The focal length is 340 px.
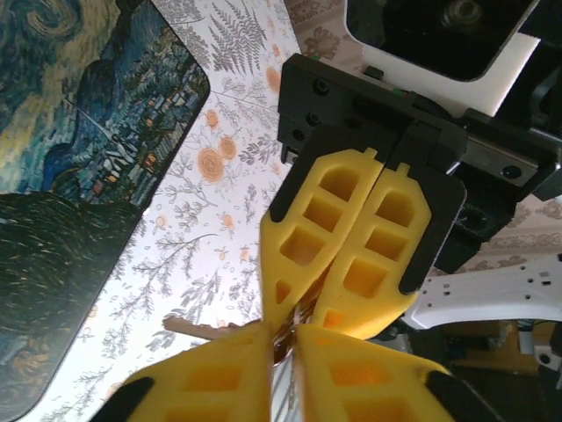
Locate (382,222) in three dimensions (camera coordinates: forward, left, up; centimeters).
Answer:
(10.4, -3.0, -0.3)

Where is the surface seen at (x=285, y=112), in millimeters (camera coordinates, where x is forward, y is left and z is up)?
(141, -1, 41)

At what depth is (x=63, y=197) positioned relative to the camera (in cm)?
16.7

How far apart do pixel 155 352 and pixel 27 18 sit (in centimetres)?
25.5

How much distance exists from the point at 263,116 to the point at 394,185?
411mm

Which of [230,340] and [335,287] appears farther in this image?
[335,287]

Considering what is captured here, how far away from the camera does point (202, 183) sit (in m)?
0.372

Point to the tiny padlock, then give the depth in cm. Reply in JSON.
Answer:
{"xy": [283, 341], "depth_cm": 9.7}

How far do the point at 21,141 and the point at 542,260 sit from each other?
1.571 ft

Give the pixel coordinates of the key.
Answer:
(198, 328)

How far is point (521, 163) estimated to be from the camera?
0.120 meters

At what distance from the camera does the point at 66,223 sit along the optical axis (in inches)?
6.59

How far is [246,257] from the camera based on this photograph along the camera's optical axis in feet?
1.381

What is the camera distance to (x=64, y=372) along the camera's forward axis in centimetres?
23.5

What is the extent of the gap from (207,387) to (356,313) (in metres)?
0.046

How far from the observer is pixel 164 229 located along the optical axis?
0.322 metres

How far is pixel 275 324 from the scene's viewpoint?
3.80 inches

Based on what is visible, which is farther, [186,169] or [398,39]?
[186,169]
